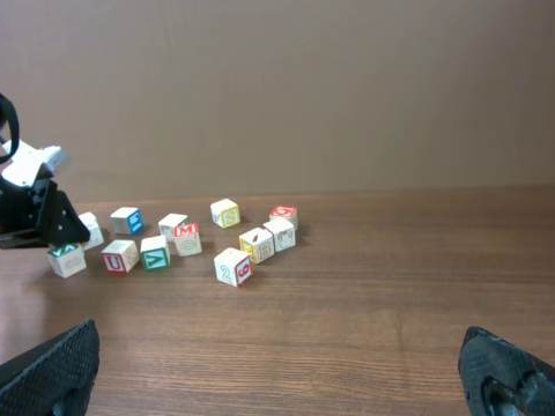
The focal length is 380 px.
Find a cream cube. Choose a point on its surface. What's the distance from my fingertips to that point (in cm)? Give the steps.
Where the fingertips would meet: pixel (278, 344), depth ≈ 9.5 cm
Cream cube: pixel (232, 265), depth ≈ 41.1 cm
Ahead = object depth - fingertip depth = 41.1 - 9.5 = 31.6 cm
Right of the fingertips ≈ -5.1 cm
Down from the fingertips ≈ 2.9 cm
Total distance = sqrt(ahead^2 + right^2 + down^2) = sqrt(31.6^2 + (-5.1)^2 + 2.9^2) = 32.1 cm
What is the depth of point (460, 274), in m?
0.405
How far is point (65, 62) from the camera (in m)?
0.581
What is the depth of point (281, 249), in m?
0.479
